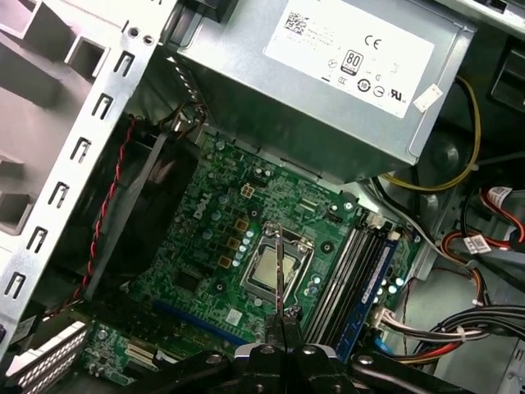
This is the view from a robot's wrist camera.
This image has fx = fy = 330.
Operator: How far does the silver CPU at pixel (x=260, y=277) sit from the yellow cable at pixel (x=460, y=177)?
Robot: 18.9cm.
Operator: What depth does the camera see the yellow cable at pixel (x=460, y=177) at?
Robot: 26.4cm.
